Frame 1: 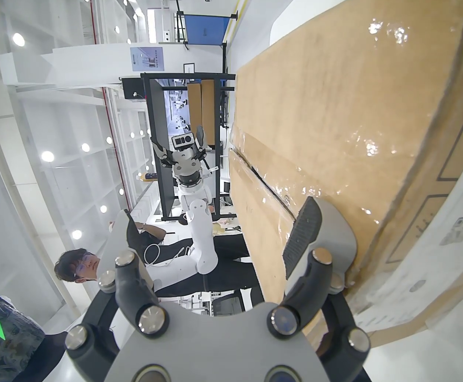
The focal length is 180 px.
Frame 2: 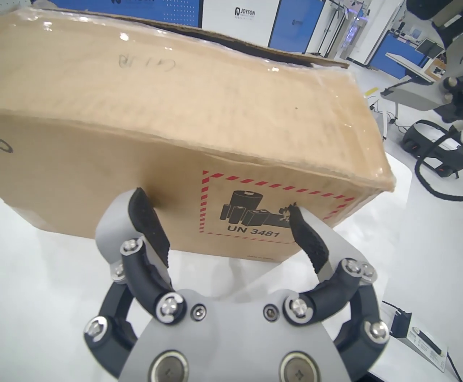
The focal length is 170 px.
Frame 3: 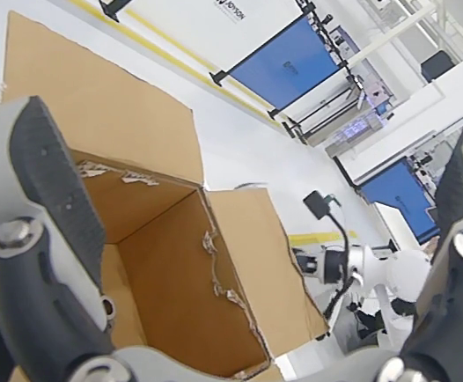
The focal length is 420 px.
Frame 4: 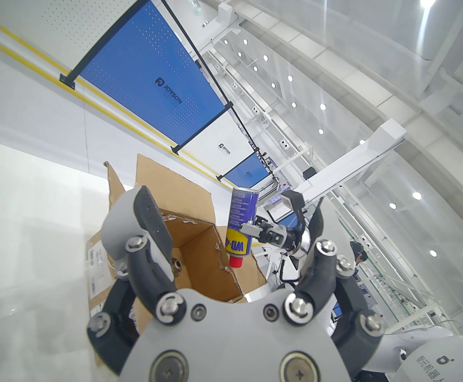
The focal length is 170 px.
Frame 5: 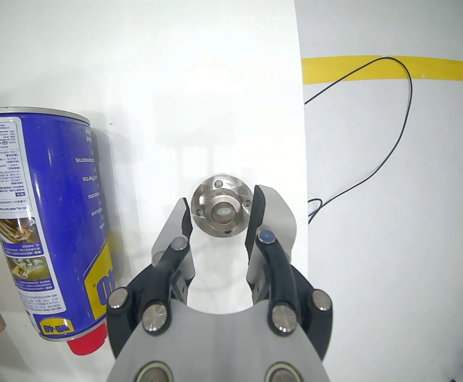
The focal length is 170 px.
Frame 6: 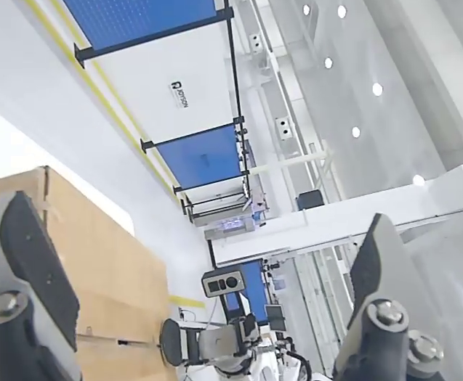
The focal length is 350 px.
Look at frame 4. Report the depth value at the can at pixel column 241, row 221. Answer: 15.8 inches.
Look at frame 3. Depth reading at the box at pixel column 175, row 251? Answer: Looks like 23.7 inches.
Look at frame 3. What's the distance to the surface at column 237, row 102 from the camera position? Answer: Estimated at 164.5 inches.
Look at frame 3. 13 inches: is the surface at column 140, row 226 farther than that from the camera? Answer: yep
